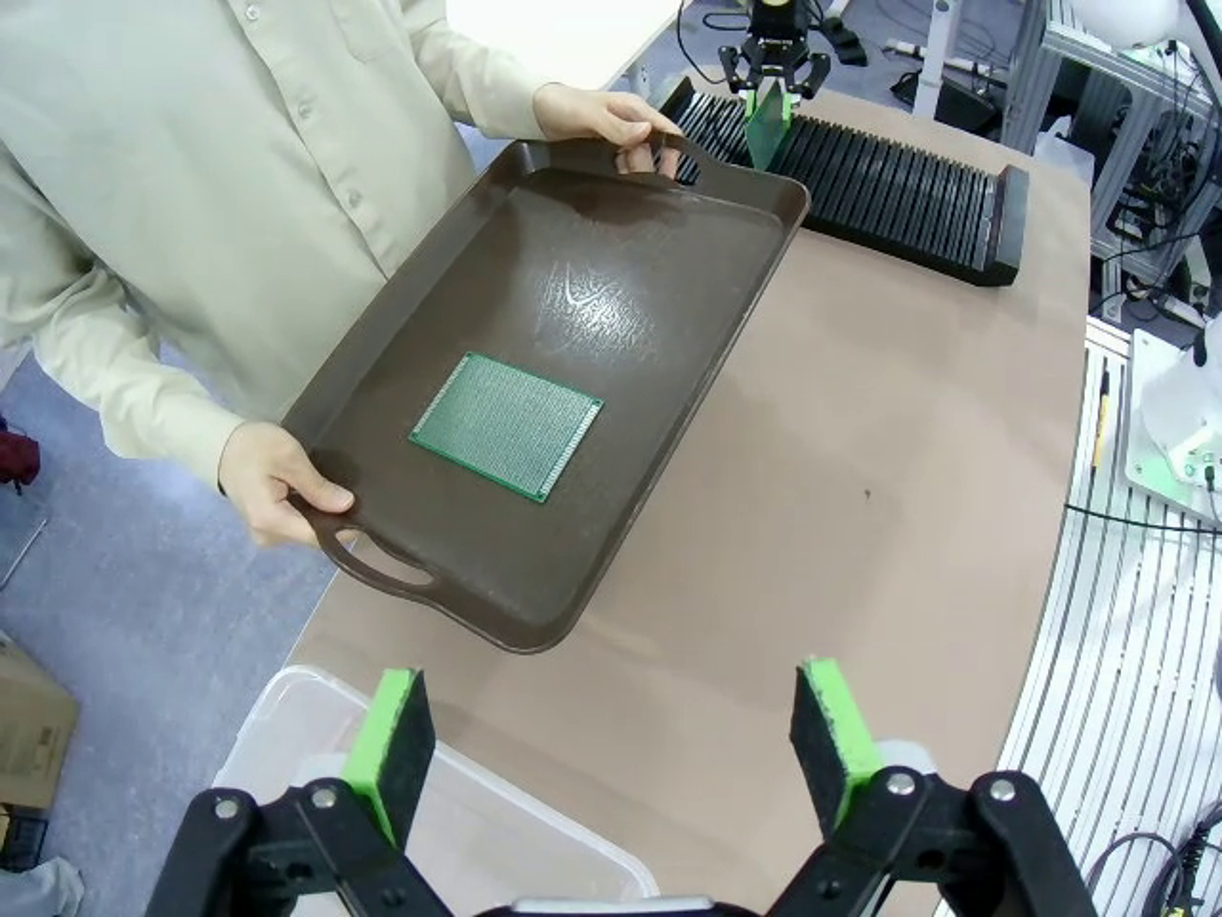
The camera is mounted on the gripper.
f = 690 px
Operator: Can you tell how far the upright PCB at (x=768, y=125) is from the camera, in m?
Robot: 0.711 m from the camera.
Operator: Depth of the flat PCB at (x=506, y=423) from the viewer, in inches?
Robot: Depth: 19.2 in.
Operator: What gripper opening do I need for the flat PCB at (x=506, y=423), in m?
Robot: Maybe 0.083 m.
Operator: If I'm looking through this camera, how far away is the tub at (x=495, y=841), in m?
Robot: The depth is 0.488 m.
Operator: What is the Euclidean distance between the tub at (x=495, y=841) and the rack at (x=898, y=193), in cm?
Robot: Just about 76.5 cm.
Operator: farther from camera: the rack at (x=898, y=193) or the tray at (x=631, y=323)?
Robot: I'd go with the rack.
